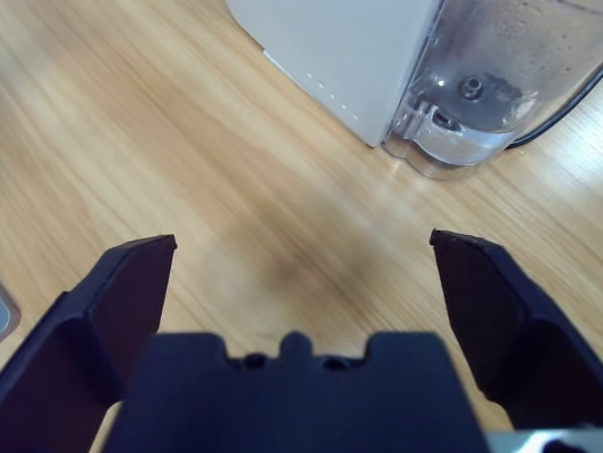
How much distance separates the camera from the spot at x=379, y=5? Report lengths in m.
Approximately 0.169 m
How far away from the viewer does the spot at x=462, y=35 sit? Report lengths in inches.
Approximately 6.2 in
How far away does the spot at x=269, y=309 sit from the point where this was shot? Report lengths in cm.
Approximately 23.0 cm
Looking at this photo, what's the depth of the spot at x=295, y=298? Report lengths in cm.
Approximately 23.2 cm
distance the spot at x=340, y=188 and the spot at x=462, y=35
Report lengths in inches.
Approximately 4.7 in
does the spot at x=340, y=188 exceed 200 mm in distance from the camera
Yep
